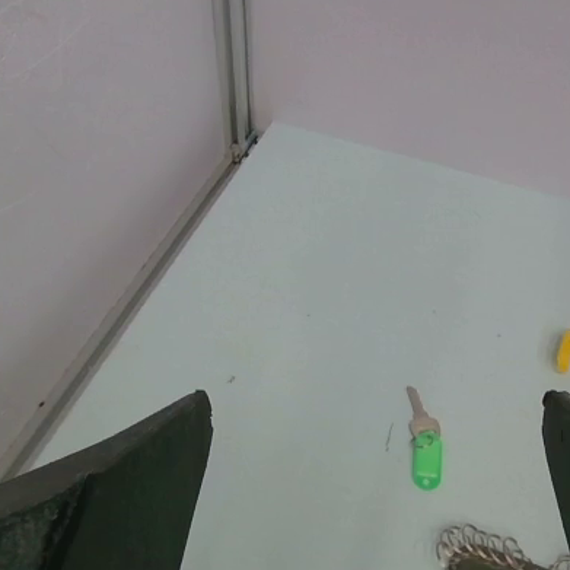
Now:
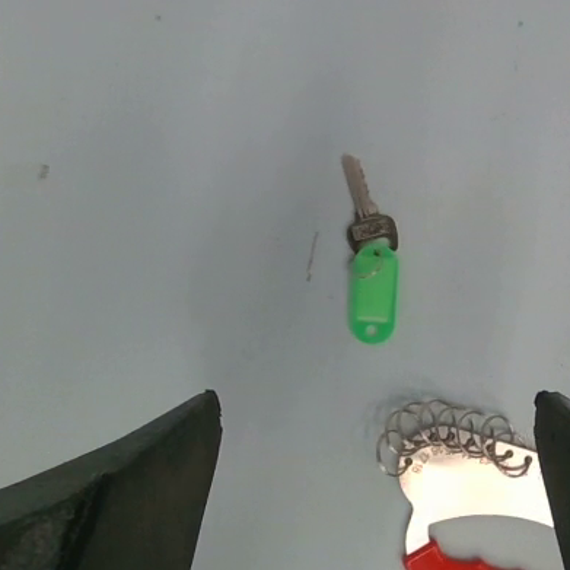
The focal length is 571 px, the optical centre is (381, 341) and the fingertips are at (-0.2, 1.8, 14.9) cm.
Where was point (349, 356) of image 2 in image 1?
[412, 497]
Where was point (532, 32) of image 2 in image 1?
[504, 340]
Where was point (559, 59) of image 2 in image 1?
[520, 352]
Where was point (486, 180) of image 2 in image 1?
[489, 405]
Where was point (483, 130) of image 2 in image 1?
[484, 381]
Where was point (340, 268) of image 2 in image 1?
[406, 445]
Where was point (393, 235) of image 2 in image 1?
[438, 429]
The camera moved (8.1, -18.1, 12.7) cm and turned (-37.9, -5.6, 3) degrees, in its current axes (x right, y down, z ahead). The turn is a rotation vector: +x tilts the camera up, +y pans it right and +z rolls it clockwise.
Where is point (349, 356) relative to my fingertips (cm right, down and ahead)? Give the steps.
In image 1: (412, 497)
Lens distortion: small
With the camera's turn undone = (412, 497) rotated by (37.9, 5.6, -3) degrees = (471, 99)
Shift in y = 99 - 356 = -257 px
Pixels from centre = 99 - 341 = -242 px
Depth = (focal length × move down - pixels from centre × move ahead) / shift = (571 × (-18.1) - (-242) × 12.7) / (-257) = (-10335.1 - (-3073.4)) / (-257) = -7261.7 / (-257) = 28.3 cm
Right of the camera = (x - centre x) × depth / focal length = (349 - 381) × 28.3 / 571 = -1.6 cm
Down from the camera = (y - centre y) × depth / focal length = (356 - 341) × 28.3 / 571 = 0.7 cm
From the fingertips = (right, down, depth) - fingertips = (-1.6, 0.7, 28.3) - (-0.2, 1.8, 14.9) = (-1.4, -1.1, 13.4) cm
Between the fingers? no
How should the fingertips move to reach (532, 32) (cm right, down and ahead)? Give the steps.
In image 1: (504, 340)
Lens distortion: small
With the camera's turn undone = (504, 340) rotated by (37.9, 5.6, -3) degrees = (597, -125)
Shift in y = -125 - 32 = -157 px
Pixels from centre = -125 - 341 = -466 px
Depth = (focal length × move down - pixels from centre × move ahead) / shift = (571 × (-18.1) - (-466) × 12.7) / (-157) = (-10335.1 - (-5918.2)) / (-157) = -4416.9 / (-157) = 28.1 cm
Right of the camera ≈ 7.6 cm
Down from the camera ≈ -15.3 cm
From the fingertips = (right, down, depth) - fingertips = (7.6, -15.3, 28.1) - (-0.2, 1.8, 14.9) = (7.8, -17.1, 13.2) cm
Between the fingers? no
